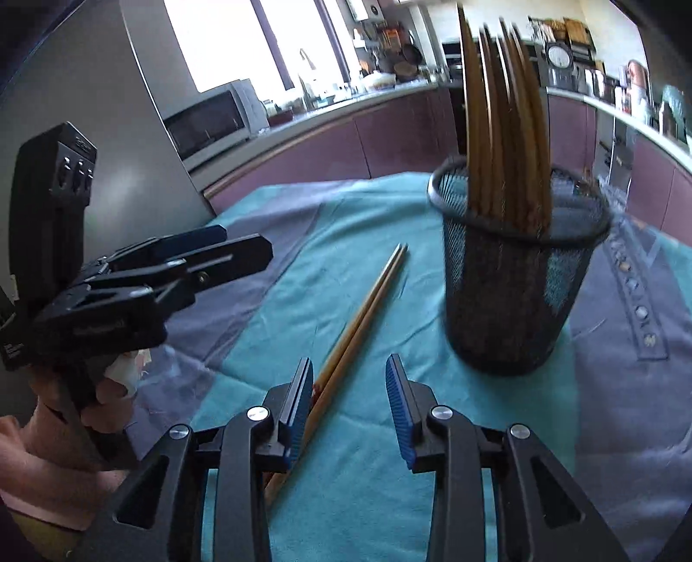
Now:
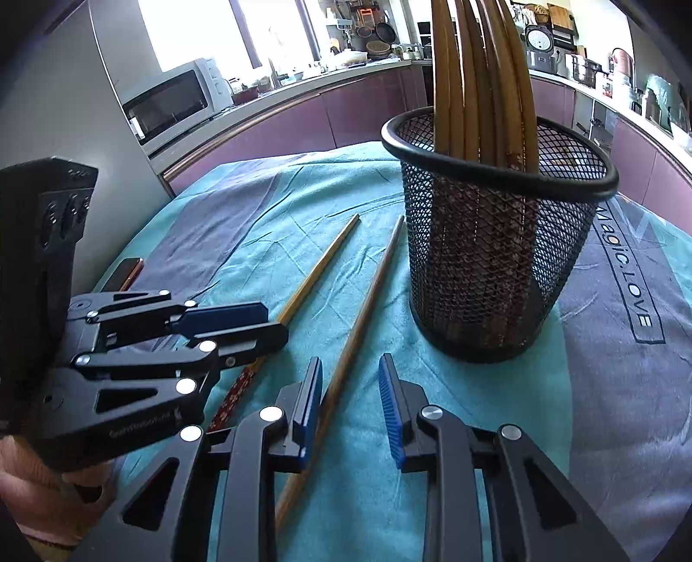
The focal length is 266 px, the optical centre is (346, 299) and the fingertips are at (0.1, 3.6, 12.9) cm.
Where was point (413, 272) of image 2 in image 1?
[447, 299]
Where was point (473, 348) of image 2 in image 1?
[494, 362]
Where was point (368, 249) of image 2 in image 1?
[408, 276]
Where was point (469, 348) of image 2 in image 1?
[492, 362]
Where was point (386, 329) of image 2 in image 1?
[424, 346]
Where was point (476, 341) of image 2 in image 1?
[496, 355]
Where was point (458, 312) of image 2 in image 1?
[482, 332]
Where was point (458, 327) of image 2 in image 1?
[482, 344]
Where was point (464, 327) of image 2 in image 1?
[487, 344]
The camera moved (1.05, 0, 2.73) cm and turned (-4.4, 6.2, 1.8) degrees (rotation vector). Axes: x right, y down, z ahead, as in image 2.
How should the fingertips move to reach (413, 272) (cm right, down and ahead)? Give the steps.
Same point in image 1: (447, 299)
Lens distortion: small
Without the rotation = (447, 299) rotated by (4.4, -6.2, -1.8) degrees = (415, 276)
Parallax in y = 276 - 272 = 4 px, too small to triangulate
Estimated depth ≈ 12.9 cm
Right of the camera = (x - centre x) × depth / focal length = (413 - 346) × 12.9 / 266 = 3.2 cm
Down from the camera = (y - centre y) × depth / focal length = (272 - 299) × 12.9 / 266 = -1.3 cm
From the fingertips = (right, down, depth) - fingertips = (3.2, -1.3, 12.9) - (0.1, 3.6, 12.9) = (3.1, -4.9, 0.0) cm
Between the fingers? no
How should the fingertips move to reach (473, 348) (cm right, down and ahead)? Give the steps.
Same point in image 1: (494, 362)
Lens distortion: too large to triangulate
Estimated depth ≈ 11.5 cm
Right of the camera ≈ 6.0 cm
Down from the camera ≈ 2.3 cm
From the fingertips = (right, down, depth) - fingertips = (6.0, 2.3, 11.5) - (0.1, 3.6, 12.9) = (5.9, -1.3, -1.4) cm
Between the fingers? no
